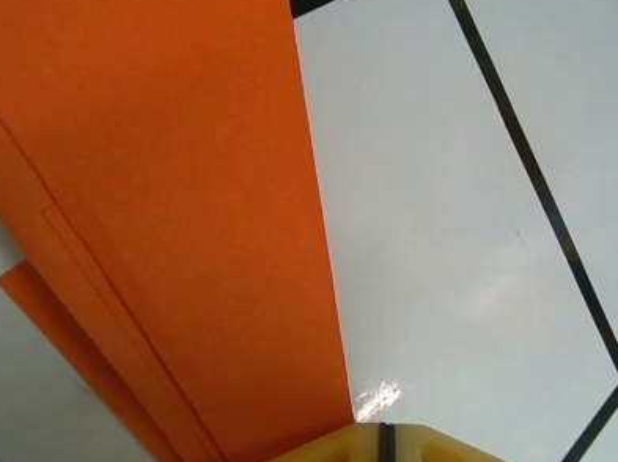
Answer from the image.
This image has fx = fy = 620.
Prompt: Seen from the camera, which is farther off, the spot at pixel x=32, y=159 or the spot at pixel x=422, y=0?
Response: spot at pixel x=422, y=0

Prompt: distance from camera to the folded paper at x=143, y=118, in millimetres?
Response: 78

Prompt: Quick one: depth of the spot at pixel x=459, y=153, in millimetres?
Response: 110

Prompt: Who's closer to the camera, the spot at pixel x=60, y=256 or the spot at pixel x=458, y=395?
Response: spot at pixel x=60, y=256

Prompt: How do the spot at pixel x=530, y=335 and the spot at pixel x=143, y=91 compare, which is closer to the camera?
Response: spot at pixel x=143, y=91

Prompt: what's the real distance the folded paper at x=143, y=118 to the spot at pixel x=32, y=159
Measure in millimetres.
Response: 13

